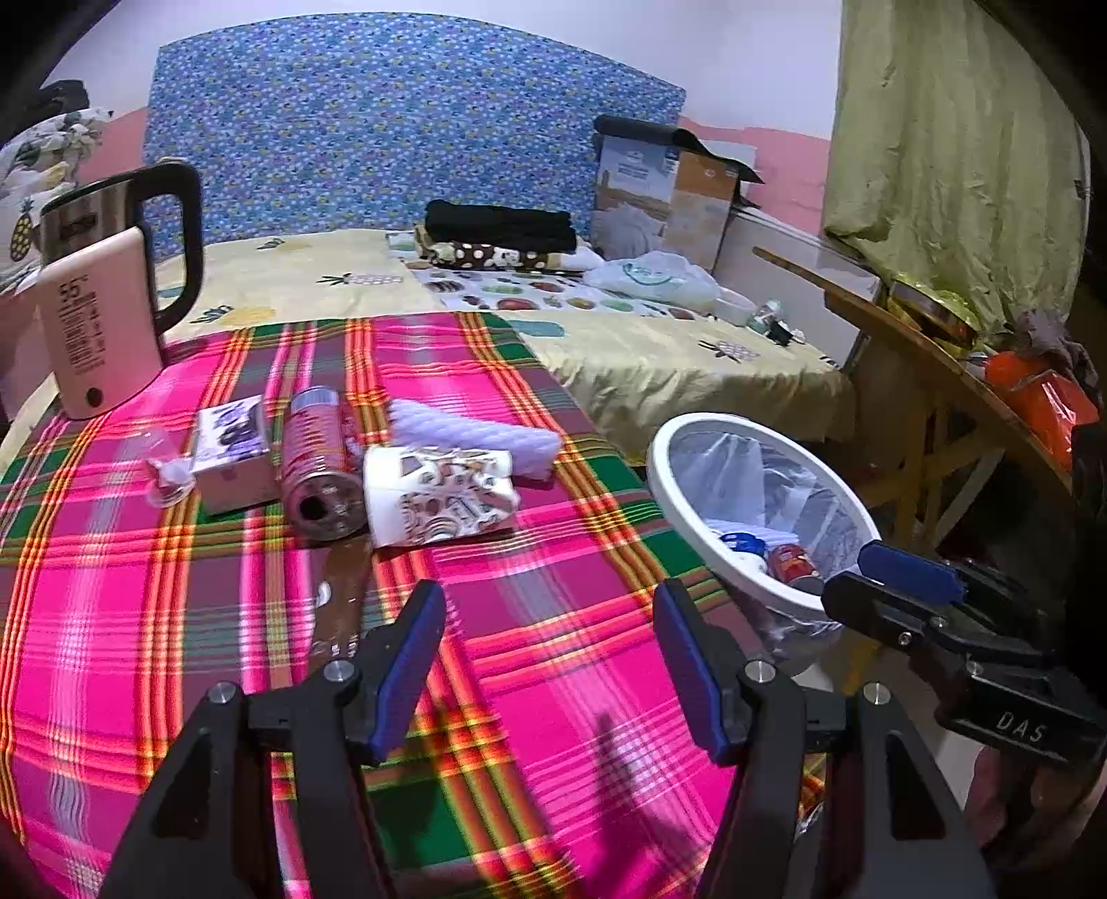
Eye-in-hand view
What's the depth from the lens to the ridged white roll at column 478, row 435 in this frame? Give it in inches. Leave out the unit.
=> 10.1
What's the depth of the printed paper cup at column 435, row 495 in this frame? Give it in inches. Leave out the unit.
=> 8.4
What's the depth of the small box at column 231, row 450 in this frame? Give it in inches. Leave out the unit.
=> 7.5
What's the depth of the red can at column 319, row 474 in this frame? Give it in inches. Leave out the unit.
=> 7.2
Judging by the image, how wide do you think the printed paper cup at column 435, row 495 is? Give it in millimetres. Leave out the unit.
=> 49
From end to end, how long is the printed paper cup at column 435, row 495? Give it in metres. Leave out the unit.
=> 0.079
